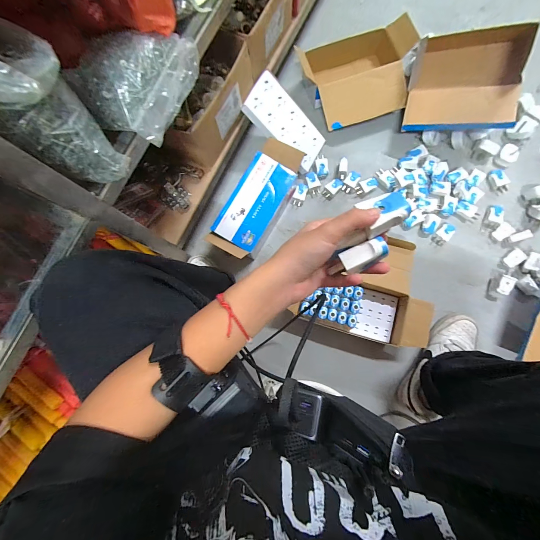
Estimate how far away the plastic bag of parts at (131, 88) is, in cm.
34.2
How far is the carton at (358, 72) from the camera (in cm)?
66.2
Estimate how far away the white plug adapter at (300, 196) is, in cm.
65.3
